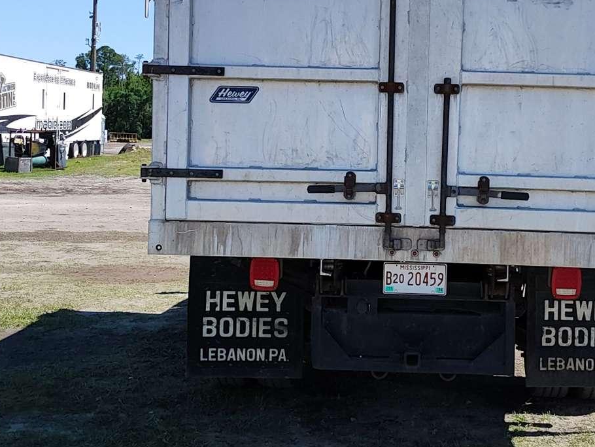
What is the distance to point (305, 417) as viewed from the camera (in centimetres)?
592

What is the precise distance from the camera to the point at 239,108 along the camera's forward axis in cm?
507

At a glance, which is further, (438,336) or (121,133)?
(121,133)

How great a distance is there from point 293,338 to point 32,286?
5.82 metres

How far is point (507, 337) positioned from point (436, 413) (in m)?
1.11

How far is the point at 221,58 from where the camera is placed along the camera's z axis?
16.6 ft

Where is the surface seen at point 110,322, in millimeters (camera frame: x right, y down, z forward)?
(-1748, 924, 8849)

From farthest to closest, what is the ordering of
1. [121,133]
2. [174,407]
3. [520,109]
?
[121,133] → [174,407] → [520,109]

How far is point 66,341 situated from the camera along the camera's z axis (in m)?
8.03

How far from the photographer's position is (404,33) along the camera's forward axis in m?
4.86

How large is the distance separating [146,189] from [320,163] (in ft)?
69.1

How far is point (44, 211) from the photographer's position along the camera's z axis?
1936cm

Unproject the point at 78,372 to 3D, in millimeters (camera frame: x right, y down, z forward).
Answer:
(-1610, 1101, 7006)

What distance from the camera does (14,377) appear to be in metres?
6.87

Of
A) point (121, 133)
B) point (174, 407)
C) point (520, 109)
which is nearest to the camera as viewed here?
point (520, 109)

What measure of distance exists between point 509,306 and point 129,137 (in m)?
54.6

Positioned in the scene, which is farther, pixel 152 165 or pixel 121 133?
pixel 121 133

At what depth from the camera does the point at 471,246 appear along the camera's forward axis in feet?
16.2

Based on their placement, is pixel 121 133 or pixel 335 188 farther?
pixel 121 133

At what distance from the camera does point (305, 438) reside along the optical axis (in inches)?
217

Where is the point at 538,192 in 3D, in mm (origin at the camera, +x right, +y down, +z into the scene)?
(1353, -174, 4912)

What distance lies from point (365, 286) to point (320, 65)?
1.32 meters

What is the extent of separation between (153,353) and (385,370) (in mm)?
2898
